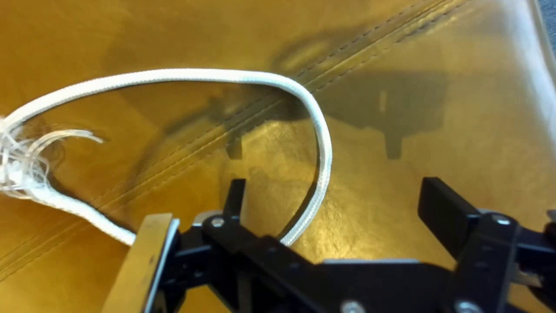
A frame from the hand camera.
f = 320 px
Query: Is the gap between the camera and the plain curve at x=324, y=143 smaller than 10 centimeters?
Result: No
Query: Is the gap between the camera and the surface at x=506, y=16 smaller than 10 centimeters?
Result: No
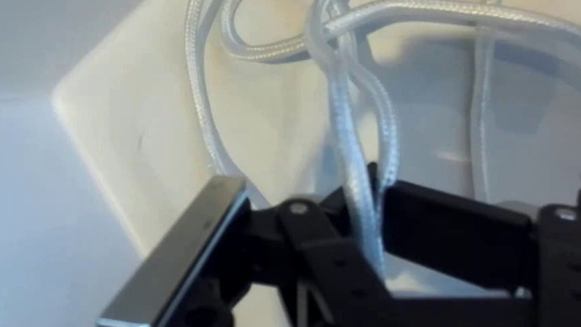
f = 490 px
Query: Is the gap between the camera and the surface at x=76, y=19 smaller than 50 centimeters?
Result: Yes
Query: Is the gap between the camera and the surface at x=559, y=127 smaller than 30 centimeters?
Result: Yes
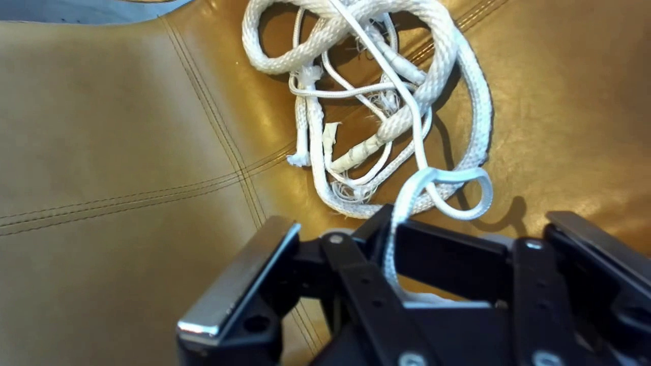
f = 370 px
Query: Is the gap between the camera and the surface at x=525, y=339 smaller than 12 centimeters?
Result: Yes
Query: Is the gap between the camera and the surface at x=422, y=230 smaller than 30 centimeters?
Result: Yes
